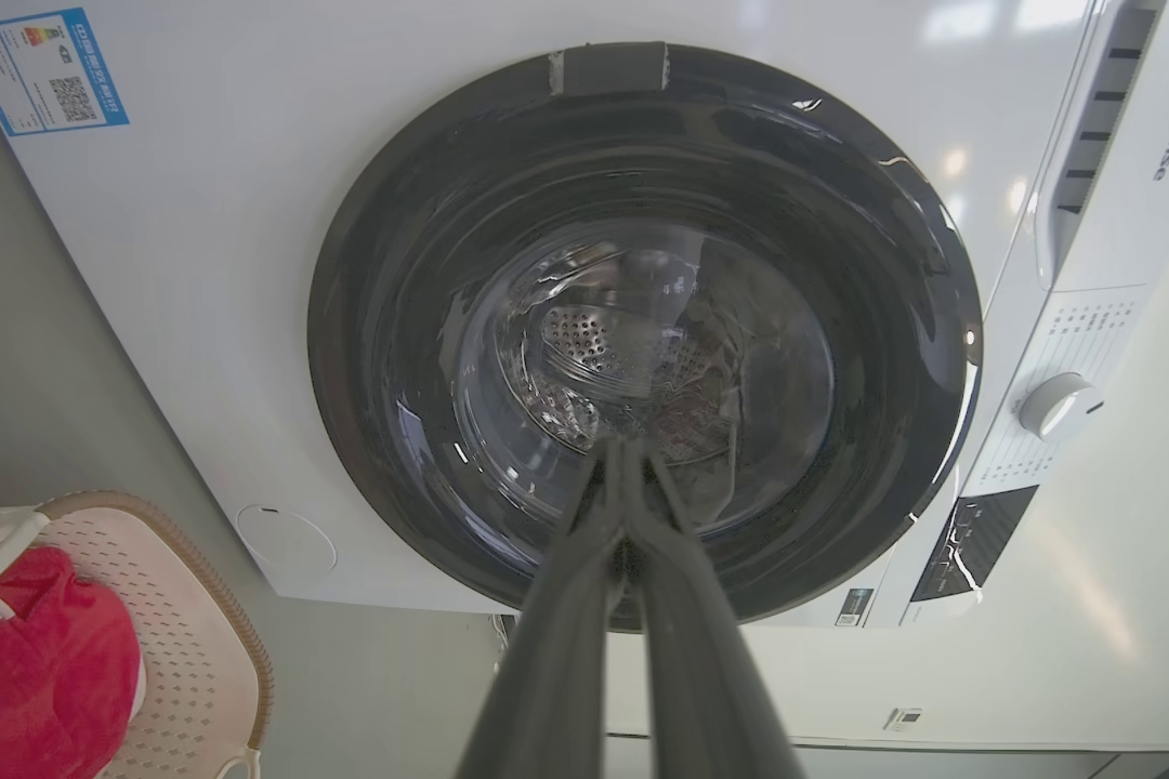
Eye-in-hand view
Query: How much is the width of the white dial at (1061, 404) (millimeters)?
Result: I'd put it at 48 millimeters.
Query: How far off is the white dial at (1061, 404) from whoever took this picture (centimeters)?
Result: It's roughly 34.9 centimeters from the lens.
